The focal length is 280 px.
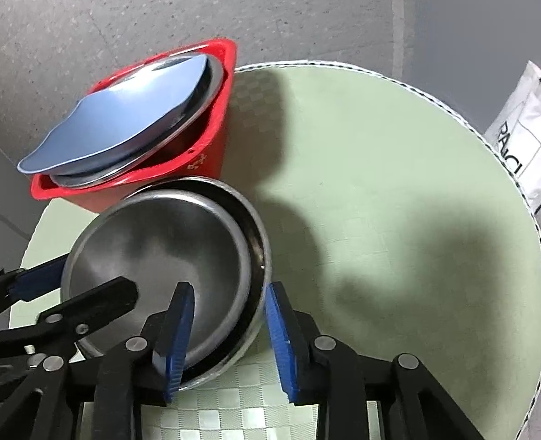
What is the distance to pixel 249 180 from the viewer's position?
26.2cm

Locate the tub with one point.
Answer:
(206,150)

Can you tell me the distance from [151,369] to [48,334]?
0.197 feet

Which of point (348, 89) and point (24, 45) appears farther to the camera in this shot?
point (24, 45)

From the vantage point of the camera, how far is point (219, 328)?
0.136 m

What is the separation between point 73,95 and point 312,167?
1.057 metres

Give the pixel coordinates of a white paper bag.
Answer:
(536, 145)

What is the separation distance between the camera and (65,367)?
0.056m

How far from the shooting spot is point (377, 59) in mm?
1092

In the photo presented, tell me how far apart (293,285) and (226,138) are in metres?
0.179

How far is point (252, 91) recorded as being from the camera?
340 mm

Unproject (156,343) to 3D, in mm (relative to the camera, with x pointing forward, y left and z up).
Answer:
(74, 33, -37)

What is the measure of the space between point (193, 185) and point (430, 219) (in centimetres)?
18.8

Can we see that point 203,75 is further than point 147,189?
Yes

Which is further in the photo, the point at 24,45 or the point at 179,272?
the point at 24,45

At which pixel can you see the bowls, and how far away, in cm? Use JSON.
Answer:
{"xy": [160, 264], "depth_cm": 18.4}

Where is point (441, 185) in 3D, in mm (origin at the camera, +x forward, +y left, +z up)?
(220, -156, 31)

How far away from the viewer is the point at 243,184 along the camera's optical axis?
26.1cm

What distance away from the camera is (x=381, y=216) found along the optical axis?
21.8 cm

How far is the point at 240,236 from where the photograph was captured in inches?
6.27

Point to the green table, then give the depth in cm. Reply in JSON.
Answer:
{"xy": [394, 200], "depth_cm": 22.3}
